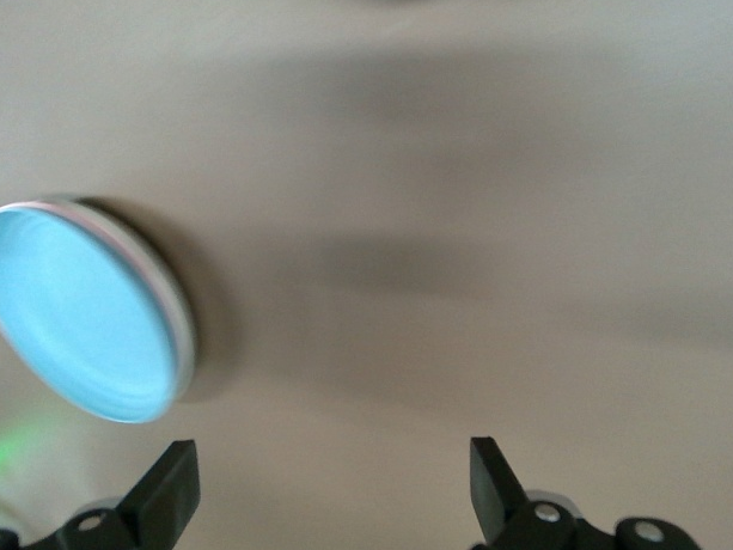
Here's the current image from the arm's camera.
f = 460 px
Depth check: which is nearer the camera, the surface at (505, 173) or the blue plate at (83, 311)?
The surface at (505, 173)
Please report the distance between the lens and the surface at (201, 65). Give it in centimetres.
28.6 cm
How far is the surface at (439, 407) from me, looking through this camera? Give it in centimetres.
32.9 cm
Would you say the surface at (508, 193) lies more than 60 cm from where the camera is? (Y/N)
N
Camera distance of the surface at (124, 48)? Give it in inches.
11.8 in
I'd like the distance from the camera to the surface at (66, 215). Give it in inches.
12.9 in
